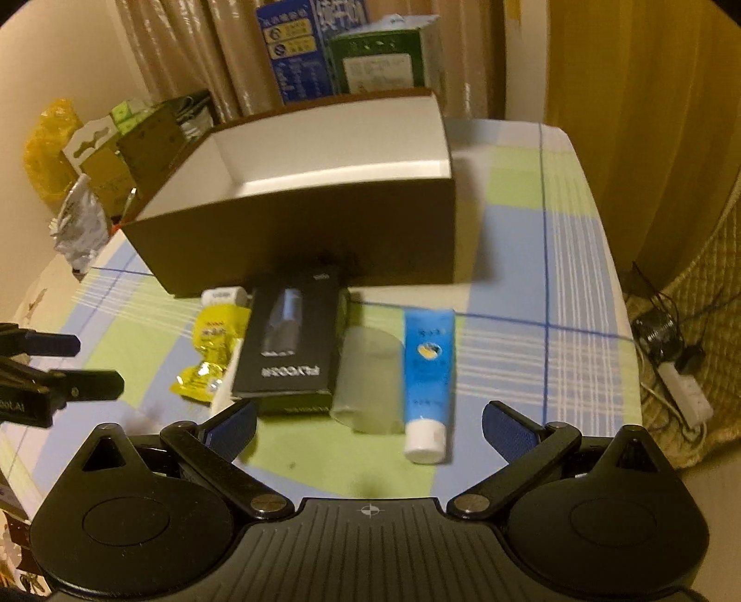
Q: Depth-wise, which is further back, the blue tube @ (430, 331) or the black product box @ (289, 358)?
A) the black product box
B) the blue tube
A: B)
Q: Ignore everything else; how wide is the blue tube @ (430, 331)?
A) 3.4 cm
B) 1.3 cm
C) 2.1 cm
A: A)
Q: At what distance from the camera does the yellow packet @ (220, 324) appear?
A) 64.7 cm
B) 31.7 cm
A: B)
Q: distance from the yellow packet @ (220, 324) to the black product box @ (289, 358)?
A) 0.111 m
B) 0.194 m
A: A)
